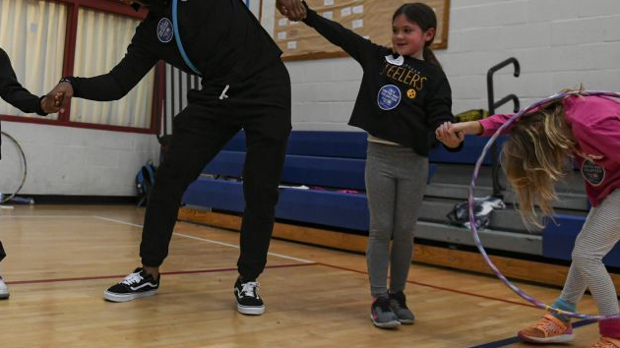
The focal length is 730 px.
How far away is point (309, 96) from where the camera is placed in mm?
6875

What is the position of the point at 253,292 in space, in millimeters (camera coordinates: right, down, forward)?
(-221, 449, 2811)

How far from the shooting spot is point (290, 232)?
5568 mm

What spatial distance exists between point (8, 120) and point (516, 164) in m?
5.21

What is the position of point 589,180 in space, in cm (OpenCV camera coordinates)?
(92, 2, 259)

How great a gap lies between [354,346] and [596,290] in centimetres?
81

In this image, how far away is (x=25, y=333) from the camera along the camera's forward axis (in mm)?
2173

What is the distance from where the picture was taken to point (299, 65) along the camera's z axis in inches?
275

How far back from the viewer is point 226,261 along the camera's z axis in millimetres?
4156

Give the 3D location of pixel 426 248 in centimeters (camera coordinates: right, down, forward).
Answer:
(71, 46, 473)

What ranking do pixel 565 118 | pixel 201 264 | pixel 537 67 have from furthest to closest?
pixel 537 67 > pixel 201 264 > pixel 565 118

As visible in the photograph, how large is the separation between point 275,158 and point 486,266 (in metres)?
2.07

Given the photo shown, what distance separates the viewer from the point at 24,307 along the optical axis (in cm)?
252

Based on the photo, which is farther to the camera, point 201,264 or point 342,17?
point 342,17

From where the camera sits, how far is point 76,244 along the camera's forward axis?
427 centimetres

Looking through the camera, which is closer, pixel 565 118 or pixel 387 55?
pixel 565 118

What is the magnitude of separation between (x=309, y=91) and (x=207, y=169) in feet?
3.97

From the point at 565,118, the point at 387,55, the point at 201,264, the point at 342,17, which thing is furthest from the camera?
the point at 342,17

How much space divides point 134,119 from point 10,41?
154cm

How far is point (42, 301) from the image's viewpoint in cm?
264

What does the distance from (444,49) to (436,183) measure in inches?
55.2

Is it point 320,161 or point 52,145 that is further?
point 52,145

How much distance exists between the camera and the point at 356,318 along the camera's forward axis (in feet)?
9.53
